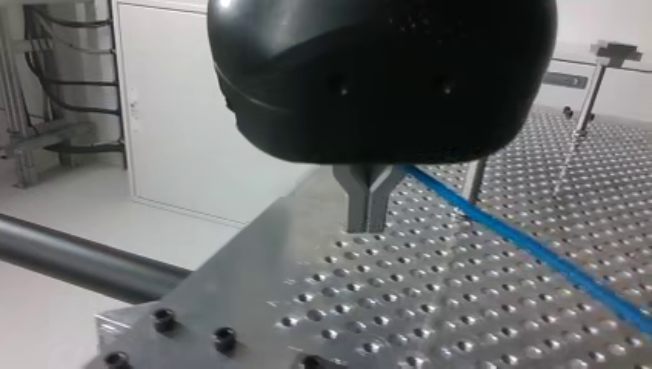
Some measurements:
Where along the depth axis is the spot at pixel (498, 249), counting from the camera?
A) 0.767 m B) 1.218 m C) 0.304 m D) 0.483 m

C

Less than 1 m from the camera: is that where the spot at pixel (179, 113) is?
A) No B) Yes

A

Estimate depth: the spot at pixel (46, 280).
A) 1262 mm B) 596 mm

A

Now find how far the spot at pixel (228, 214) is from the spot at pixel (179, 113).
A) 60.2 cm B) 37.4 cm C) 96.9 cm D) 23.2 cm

B

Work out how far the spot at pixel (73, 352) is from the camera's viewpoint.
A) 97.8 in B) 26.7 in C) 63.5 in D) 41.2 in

D

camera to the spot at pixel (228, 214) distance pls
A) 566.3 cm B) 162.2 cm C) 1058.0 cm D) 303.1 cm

B

